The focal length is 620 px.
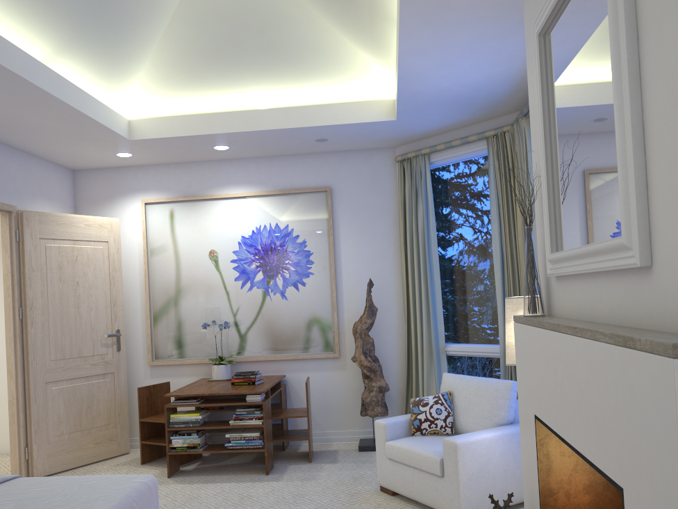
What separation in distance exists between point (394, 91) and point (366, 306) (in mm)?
1715

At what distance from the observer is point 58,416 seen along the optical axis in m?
4.71

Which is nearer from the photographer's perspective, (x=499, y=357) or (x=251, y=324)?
(x=499, y=357)

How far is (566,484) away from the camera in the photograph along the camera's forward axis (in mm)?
2208

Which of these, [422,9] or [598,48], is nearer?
[598,48]

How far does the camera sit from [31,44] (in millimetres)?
3529

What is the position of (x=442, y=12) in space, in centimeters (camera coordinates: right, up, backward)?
(46, 109, -283)

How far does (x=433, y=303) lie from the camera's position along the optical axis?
491 centimetres

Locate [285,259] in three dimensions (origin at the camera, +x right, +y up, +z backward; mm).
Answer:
(-466, -40, -5332)

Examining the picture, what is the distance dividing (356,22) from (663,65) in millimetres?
2806

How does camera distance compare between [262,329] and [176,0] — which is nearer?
[176,0]

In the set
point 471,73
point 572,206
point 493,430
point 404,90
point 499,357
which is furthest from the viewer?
point 499,357

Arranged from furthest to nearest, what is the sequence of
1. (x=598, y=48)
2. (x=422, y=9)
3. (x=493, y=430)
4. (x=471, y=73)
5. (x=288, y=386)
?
(x=288, y=386) > (x=471, y=73) > (x=493, y=430) > (x=422, y=9) > (x=598, y=48)

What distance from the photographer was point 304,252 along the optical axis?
5.32 m

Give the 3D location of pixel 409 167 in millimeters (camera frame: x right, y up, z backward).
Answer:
(583, 719, -5124)

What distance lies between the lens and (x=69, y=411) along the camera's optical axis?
4.79m

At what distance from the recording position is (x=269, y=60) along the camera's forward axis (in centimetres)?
438

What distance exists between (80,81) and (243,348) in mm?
2451

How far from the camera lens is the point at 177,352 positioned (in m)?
5.36

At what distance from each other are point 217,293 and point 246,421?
1358 millimetres

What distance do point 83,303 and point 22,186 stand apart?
39.8 inches

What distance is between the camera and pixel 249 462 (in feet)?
15.5

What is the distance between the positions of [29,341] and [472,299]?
338 cm
